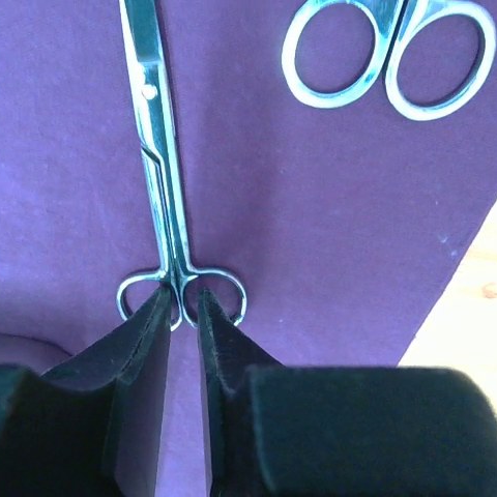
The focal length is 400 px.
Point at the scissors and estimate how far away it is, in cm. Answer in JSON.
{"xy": [416, 20], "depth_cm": 10.0}
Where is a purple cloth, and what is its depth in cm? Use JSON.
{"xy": [345, 212], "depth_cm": 13.0}
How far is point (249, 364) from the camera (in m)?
0.080
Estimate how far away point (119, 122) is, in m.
0.116
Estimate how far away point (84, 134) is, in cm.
11.8
